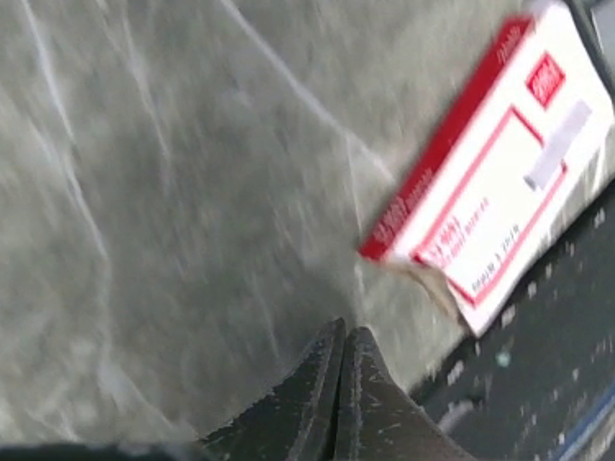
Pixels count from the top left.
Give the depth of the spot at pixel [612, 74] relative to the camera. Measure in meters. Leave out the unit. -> 0.168
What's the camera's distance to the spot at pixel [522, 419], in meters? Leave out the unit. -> 0.189
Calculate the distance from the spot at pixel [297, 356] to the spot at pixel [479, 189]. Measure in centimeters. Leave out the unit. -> 5.7
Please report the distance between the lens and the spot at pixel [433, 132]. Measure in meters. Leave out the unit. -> 0.150
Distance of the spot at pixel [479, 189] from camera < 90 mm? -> no
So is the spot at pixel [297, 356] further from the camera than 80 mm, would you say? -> yes
